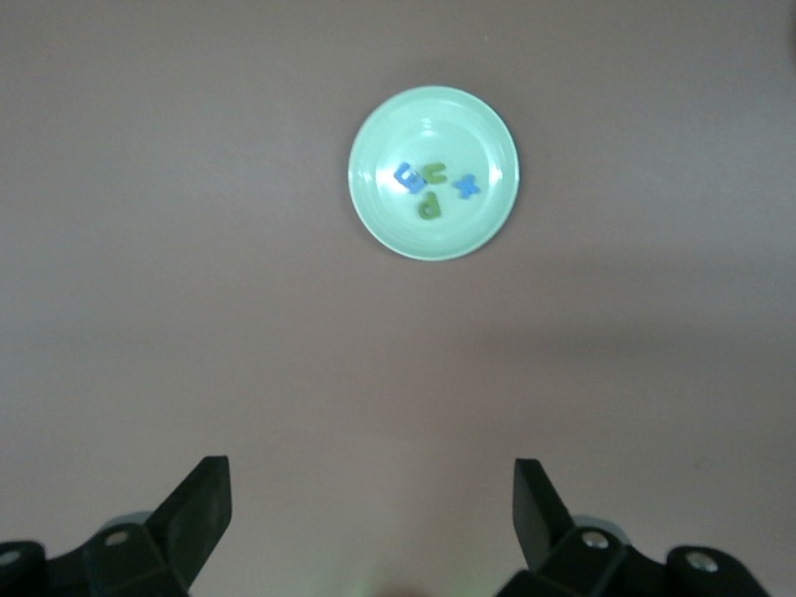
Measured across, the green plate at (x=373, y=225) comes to 0.203m.
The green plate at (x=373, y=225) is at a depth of 0.590m.
